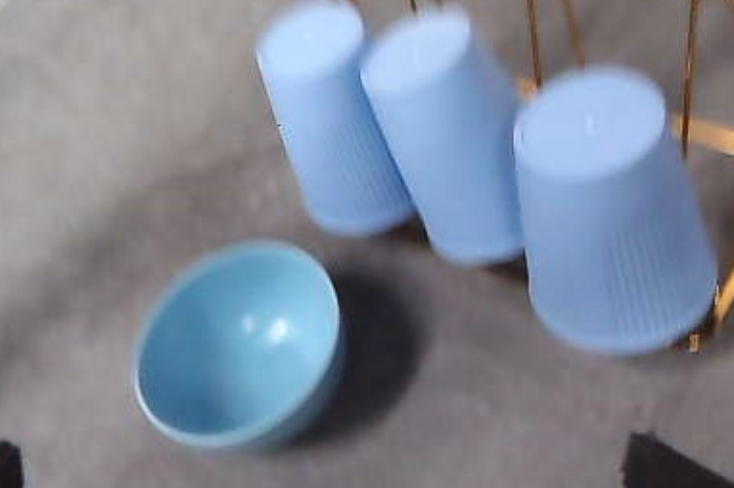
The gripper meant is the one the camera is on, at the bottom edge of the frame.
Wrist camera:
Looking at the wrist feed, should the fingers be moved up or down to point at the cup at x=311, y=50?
Up.
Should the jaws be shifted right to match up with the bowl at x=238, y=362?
No.
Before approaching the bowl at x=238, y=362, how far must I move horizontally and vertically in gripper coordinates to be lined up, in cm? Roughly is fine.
Left 5 cm, down 17 cm.
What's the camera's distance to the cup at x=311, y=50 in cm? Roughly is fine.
42 cm.
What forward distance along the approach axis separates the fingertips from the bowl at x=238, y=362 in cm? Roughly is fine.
35 cm.
